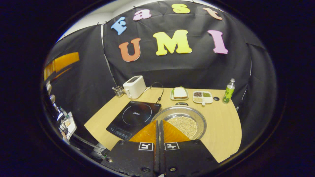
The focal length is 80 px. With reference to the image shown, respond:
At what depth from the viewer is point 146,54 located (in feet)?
2.489

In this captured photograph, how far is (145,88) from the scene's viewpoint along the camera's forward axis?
0.841m

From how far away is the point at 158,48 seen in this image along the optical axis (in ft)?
2.288

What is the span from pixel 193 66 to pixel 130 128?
78.8cm

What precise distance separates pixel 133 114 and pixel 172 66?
62.4 centimetres

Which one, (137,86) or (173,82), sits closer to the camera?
(137,86)

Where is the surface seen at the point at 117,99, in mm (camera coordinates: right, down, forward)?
(-389, 105, 695)

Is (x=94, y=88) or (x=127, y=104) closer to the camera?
(x=127, y=104)

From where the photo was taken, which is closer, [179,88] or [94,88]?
[179,88]

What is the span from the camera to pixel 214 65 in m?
0.618

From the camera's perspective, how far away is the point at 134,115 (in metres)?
0.445

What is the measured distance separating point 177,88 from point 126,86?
0.440m

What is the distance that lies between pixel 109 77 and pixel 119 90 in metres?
0.307

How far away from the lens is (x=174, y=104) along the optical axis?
1.913 feet

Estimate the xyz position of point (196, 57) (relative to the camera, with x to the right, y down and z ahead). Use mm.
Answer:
(367, -361, 649)

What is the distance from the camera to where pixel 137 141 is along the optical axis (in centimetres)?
7.5

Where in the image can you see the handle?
(181,103)

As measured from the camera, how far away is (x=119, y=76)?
2.978ft
